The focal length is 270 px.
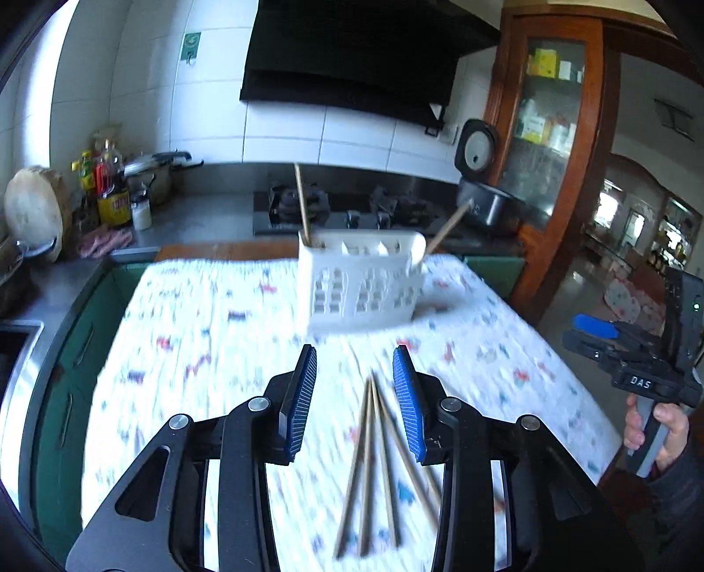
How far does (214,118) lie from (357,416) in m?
1.125

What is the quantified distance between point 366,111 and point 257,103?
45.1 centimetres

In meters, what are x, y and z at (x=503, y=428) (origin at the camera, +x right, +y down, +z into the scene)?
(0.045, 0.044, 0.065)

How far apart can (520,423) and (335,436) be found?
0.257 metres

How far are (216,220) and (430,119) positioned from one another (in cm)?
100.8

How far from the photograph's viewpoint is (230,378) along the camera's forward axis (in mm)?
310

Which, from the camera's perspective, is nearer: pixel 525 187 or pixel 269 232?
pixel 269 232

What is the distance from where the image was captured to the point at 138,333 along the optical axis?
0.325 meters

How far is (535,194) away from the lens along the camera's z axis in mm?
1057

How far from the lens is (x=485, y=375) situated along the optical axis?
1.235ft

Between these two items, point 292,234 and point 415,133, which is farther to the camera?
point 415,133

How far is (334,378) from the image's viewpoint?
34.3 cm

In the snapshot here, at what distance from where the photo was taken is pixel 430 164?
1255 millimetres

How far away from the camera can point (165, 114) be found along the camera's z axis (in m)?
0.724

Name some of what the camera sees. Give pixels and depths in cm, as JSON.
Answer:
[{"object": "worktop", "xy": [211, 335], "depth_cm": 36.3}, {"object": "white slotted plastic utensil holder", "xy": [364, 280], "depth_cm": 36.8}]

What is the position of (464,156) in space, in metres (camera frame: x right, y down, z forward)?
(0.509, -0.592, 1.089)

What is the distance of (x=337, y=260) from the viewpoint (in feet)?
1.114

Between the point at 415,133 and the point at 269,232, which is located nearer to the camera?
the point at 269,232
